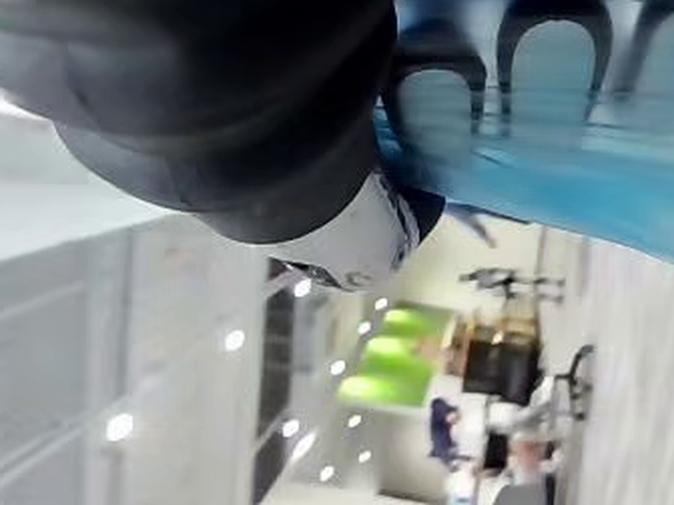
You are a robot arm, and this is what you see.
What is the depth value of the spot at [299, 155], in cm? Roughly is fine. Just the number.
7
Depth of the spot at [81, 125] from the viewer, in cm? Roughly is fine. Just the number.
6
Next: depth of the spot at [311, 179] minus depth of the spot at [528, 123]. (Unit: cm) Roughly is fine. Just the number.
-2
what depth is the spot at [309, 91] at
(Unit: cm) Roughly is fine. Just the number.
6
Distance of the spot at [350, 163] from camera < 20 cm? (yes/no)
Yes.
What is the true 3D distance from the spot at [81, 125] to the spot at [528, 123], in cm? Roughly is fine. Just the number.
6
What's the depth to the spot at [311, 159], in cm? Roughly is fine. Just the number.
7
